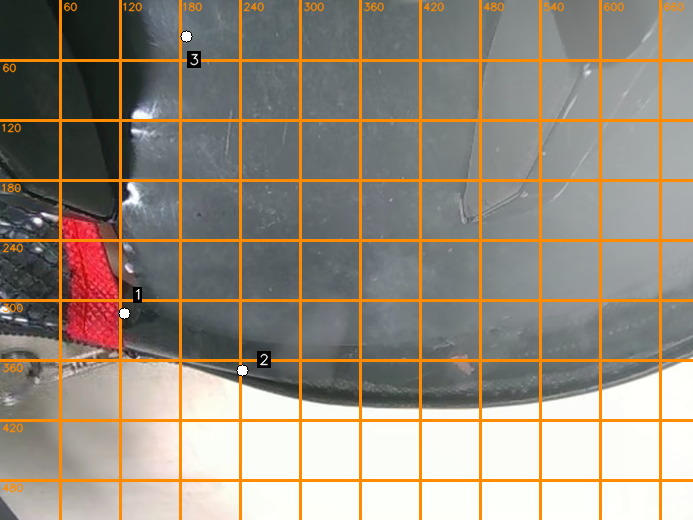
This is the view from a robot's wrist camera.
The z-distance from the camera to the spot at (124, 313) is twelve centimetres.
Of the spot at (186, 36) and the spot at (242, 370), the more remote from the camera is the spot at (242, 370).
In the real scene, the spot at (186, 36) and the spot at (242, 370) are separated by eight centimetres, point to point.
